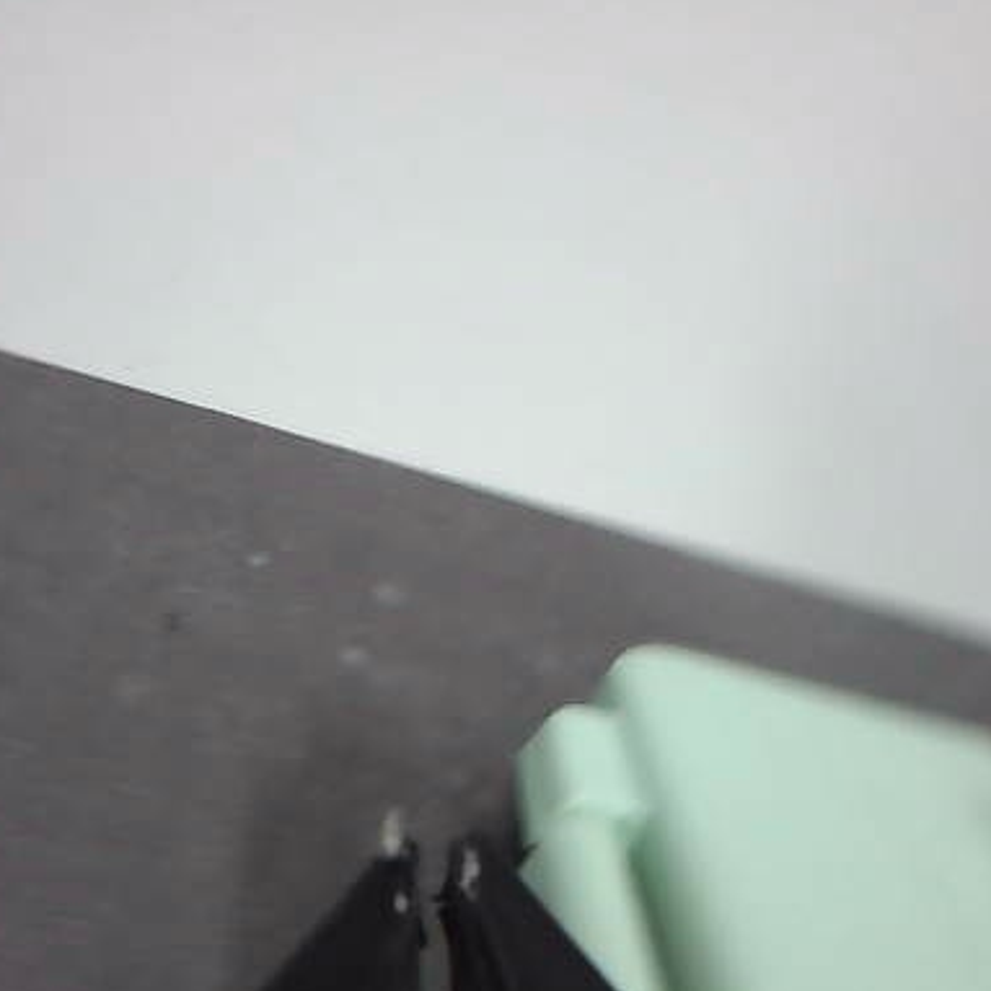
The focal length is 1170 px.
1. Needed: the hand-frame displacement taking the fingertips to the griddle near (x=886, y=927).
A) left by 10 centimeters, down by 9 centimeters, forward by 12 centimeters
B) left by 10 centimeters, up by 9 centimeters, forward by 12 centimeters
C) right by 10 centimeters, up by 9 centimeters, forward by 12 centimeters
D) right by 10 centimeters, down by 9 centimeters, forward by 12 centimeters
D) right by 10 centimeters, down by 9 centimeters, forward by 12 centimeters
